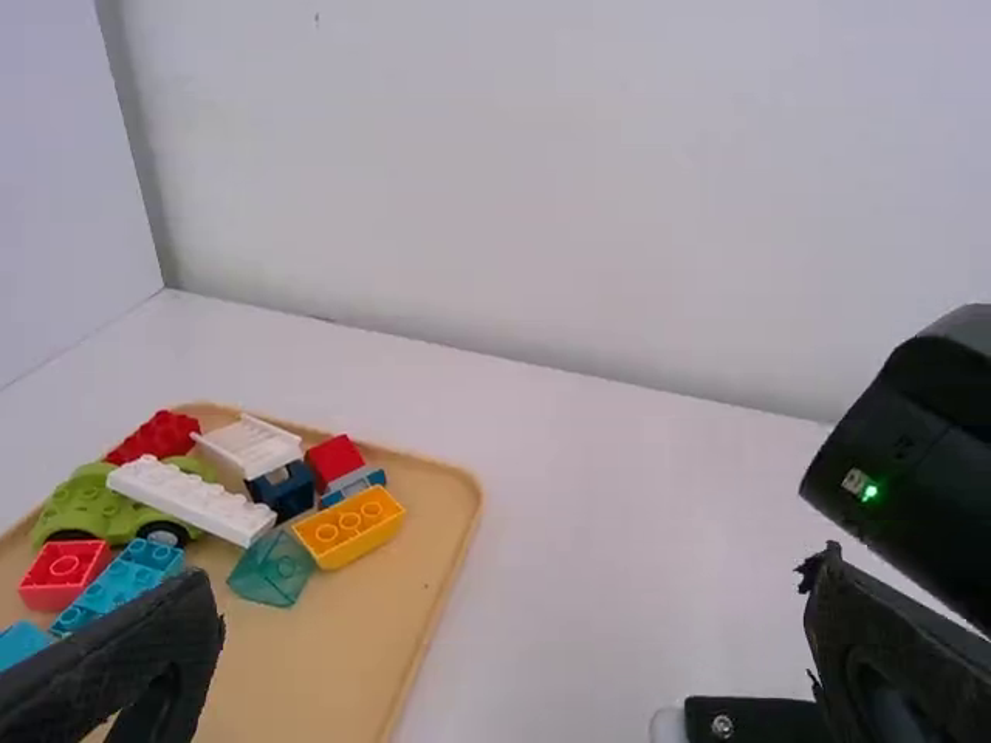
### Would you say the orange block at (350,528) is left or right of the gripper?
Left.

### How big is the gap between the gripper tips and the long white block at (189,499)? Report lengths in centimetres.
34.0 cm.

### Left or right: which way must the jaws travel to line up with the dark blue block at (285,491)?
Left.

### Approach-axis distance from fingertips to the dark blue block at (285,491), please. Report lengths in centimetres.
24.8 cm.

### Would a move to the left bring the gripper in line with the teal block at (271,570)? (yes/no)
Yes.

### Tool tip moves 40 cm along its heading. Still short of the orange block at (350,528) afterwards? (yes/no)
No.

### How far forward is the teal block at (271,570), measured from the fingertips along where the gripper points? Report lengths in centimetres.
20.2 cm.

